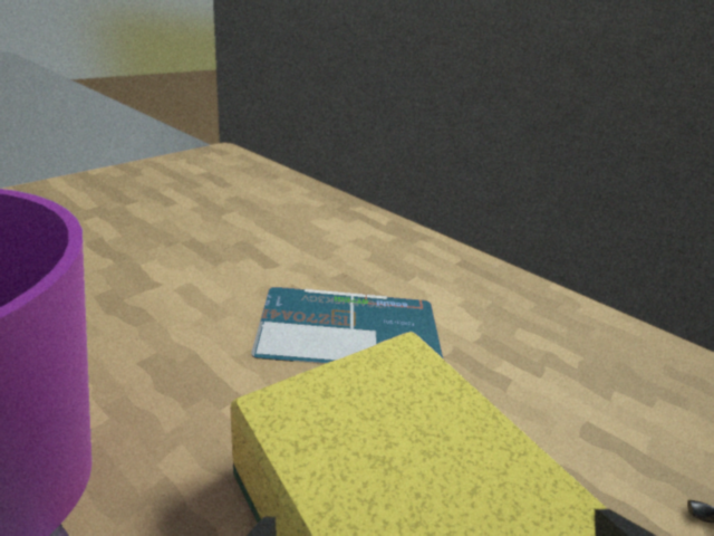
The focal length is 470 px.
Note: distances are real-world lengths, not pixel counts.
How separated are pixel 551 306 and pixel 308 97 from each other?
63.8 centimetres

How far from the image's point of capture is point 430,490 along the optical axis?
0.122 metres

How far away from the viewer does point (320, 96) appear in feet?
2.534

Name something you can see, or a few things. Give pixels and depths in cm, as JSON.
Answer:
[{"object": "card", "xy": [336, 324], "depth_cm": 22.8}, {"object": "sponge", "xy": [396, 455], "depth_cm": 13.0}]

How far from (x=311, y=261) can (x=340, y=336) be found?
0.223 feet

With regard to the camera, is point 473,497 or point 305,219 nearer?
point 473,497

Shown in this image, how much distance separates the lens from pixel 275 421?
0.442ft

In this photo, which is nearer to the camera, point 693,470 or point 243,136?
point 693,470

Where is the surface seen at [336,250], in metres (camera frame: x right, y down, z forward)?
(-0.013, -0.011, 0.290)

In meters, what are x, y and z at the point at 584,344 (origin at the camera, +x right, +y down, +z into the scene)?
(0.114, 0.038, 0.237)

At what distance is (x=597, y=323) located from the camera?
0.835 ft

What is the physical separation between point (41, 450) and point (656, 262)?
59.5 cm

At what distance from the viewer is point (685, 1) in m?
0.443

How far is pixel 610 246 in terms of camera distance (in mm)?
562

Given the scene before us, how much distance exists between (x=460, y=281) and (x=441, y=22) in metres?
0.459

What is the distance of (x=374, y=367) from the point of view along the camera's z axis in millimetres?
158

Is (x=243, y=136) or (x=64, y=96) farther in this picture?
(x=243, y=136)

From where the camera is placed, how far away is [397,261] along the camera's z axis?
28.6 centimetres
